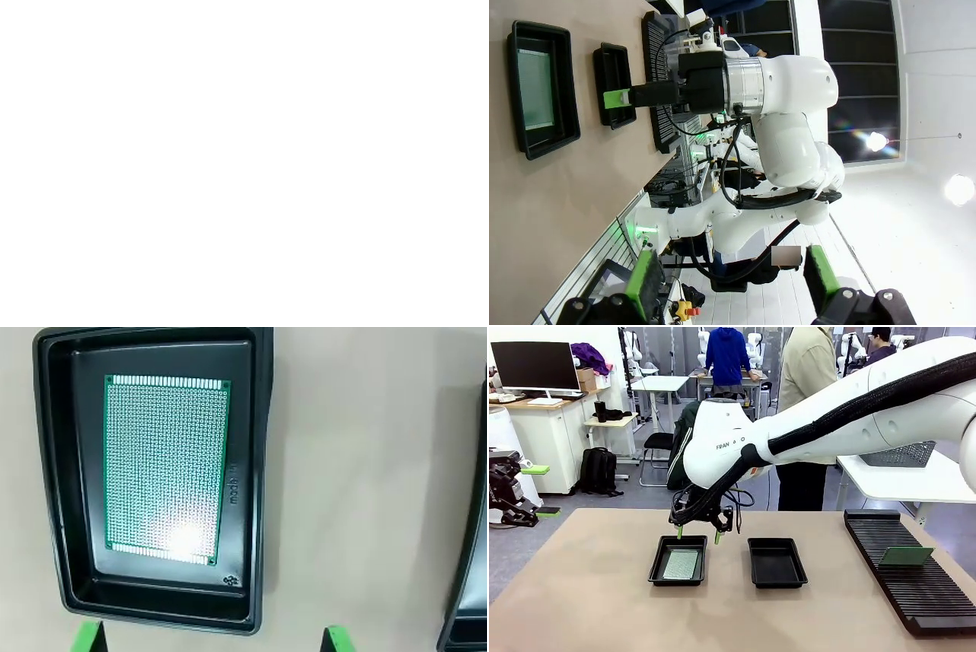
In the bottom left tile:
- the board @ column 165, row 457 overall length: 11.9 cm
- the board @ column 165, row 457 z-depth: 24.7 cm
